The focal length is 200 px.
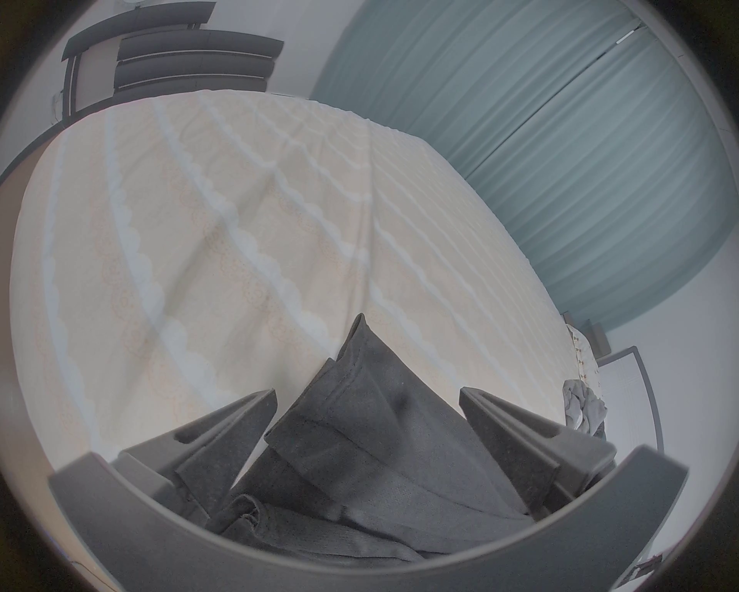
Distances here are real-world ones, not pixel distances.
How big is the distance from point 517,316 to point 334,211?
443mm

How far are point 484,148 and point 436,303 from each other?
4.561 ft

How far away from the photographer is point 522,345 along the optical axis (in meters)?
0.340

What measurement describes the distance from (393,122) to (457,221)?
1343 millimetres

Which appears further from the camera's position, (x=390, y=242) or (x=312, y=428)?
(x=390, y=242)

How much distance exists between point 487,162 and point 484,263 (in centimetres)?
113.5

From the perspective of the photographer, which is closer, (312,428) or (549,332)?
(312,428)

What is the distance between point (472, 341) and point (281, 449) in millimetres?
239

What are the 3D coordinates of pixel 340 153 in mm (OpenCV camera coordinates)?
(-46, -231, 282)

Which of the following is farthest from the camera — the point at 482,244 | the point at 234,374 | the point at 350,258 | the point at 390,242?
the point at 482,244

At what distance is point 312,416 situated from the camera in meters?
0.102

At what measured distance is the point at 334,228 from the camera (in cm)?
19.1

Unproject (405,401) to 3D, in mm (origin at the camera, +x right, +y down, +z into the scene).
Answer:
(27, 78, 137)

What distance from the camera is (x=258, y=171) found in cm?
17.2

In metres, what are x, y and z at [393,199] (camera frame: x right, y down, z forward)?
(0.040, -0.153, 0.299)

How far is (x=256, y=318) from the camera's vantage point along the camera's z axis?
12.0 centimetres

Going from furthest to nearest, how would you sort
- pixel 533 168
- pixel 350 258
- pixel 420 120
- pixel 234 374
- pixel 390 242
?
pixel 420 120
pixel 533 168
pixel 390 242
pixel 350 258
pixel 234 374

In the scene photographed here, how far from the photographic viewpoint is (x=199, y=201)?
0.124 m

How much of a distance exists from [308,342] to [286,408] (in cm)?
4.6

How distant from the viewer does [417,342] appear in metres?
0.187

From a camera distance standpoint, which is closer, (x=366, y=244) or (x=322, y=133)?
(x=366, y=244)

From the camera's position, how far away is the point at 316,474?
0.085m

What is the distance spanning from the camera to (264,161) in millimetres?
183
